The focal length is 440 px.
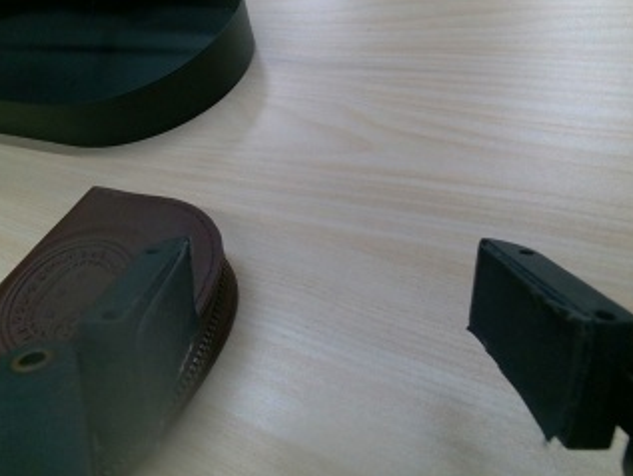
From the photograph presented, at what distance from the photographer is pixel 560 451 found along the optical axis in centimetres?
12.7

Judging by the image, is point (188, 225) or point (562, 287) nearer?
point (562, 287)

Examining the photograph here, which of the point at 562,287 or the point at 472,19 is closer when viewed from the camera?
the point at 562,287

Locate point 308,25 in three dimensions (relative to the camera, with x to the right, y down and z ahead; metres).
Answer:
(-0.006, -0.139, 0.282)

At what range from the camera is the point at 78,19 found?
1.097 feet

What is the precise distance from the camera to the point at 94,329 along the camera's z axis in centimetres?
6.4

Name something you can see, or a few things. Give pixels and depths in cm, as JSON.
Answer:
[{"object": "pouch", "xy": [74, 289], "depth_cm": 14.9}]

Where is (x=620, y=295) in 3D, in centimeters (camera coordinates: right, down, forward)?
(10.3, 1.9, 15.2)

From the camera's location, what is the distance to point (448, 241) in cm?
17.3

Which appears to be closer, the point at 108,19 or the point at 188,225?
the point at 188,225

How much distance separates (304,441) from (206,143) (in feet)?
0.511

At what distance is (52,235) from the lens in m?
0.168

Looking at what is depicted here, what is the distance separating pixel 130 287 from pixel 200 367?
0.079 metres

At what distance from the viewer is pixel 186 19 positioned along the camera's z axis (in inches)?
11.98

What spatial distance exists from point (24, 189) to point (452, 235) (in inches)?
8.58

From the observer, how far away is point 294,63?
259mm

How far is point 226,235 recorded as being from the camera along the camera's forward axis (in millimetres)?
189

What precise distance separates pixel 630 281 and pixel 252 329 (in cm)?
13.4
